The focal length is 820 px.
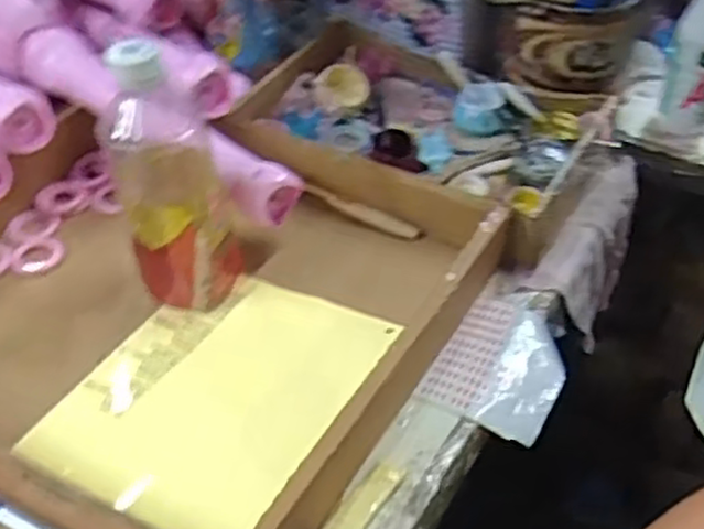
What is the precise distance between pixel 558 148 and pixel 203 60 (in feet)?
0.990

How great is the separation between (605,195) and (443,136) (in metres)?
0.163

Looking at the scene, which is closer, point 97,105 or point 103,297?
point 103,297

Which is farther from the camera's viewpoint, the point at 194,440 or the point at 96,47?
the point at 96,47

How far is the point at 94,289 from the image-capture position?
0.626 meters

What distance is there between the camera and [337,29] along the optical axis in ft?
2.774

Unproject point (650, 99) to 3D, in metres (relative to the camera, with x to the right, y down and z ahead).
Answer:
(0.299, -0.163, 0.814)

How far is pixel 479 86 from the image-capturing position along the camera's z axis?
30.33 inches

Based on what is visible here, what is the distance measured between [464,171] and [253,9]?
0.756 ft

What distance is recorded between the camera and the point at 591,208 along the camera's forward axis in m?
0.696

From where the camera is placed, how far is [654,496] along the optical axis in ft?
3.555

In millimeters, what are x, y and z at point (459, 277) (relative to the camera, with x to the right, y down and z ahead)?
(75, 9, 561)

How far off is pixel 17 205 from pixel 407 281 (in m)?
0.325

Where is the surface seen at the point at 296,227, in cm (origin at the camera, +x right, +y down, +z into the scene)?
(-4.3, -2.8, 68.1)

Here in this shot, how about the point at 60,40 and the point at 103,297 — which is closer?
the point at 103,297

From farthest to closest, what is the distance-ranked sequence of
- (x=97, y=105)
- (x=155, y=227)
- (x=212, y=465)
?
1. (x=97, y=105)
2. (x=155, y=227)
3. (x=212, y=465)

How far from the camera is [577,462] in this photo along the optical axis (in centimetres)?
107.0

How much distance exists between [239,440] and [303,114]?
34.3cm

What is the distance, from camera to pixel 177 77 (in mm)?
659

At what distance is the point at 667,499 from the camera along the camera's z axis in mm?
1085

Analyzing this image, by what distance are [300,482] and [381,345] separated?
13.8cm

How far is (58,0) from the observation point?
29.51 inches

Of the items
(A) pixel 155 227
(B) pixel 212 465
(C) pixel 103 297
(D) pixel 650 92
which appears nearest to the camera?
(B) pixel 212 465
